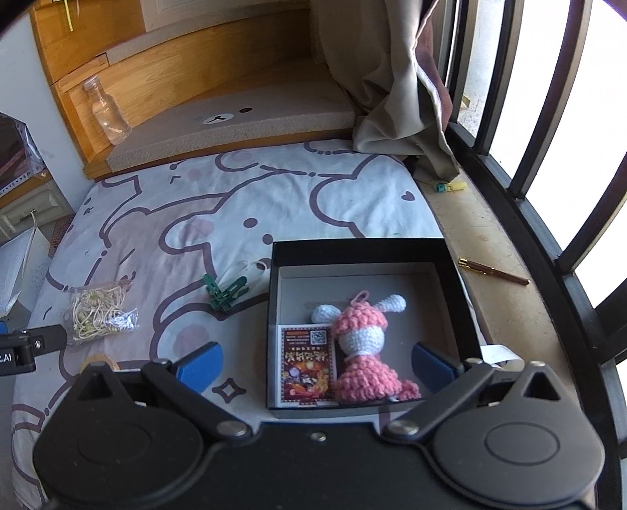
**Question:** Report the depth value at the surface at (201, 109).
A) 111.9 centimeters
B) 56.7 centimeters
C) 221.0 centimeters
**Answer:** B) 56.7 centimeters

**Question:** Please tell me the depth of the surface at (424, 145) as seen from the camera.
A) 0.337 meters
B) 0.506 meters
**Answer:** B) 0.506 meters

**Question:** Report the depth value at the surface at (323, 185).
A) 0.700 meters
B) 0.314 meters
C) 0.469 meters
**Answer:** C) 0.469 meters

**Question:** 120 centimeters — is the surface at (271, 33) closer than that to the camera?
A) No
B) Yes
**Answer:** B) Yes

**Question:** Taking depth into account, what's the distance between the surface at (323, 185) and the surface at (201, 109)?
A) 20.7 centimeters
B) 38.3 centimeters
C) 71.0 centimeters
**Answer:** B) 38.3 centimeters

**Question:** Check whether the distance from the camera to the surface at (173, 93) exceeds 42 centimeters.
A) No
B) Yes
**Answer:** B) Yes

